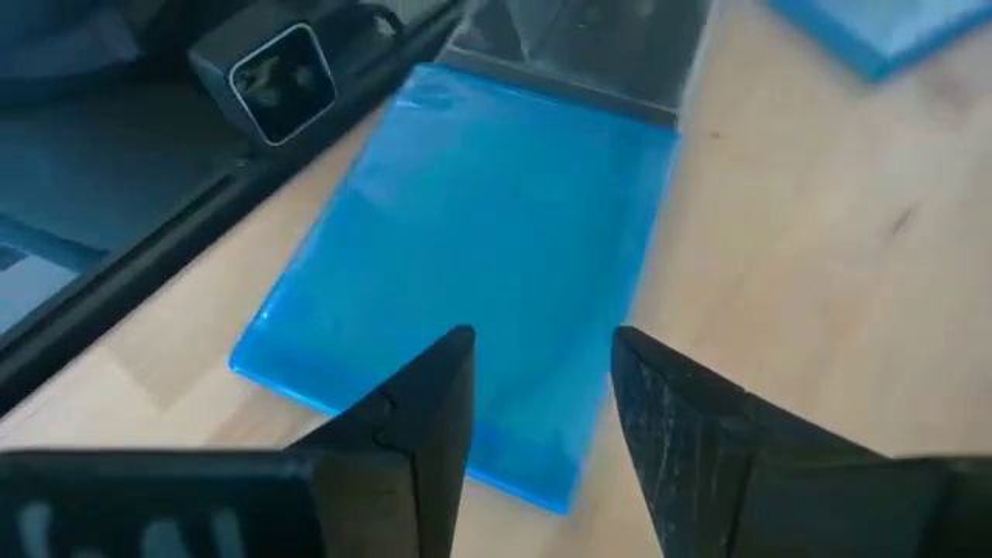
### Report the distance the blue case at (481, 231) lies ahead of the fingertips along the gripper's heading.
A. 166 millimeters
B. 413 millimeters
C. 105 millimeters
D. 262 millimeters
C

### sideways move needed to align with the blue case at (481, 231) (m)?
Left 0.016 meters.

